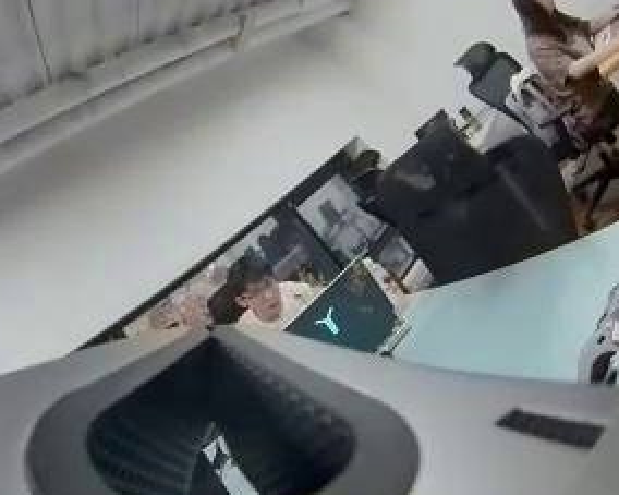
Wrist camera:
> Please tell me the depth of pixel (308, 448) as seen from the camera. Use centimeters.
8.6 cm
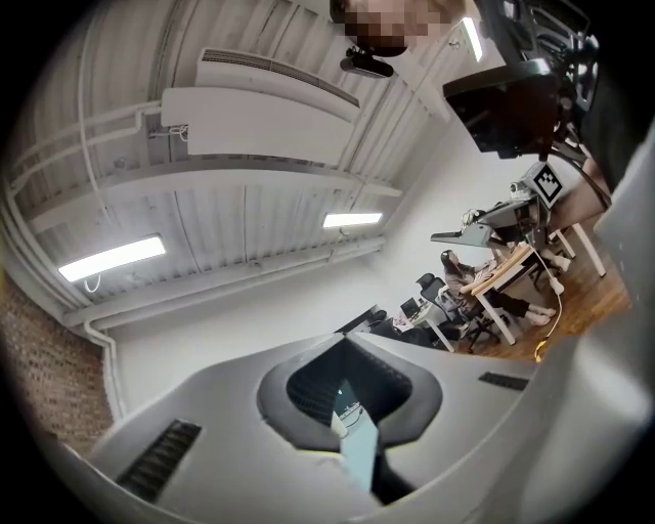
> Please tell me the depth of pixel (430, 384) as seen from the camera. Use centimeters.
4.7 cm
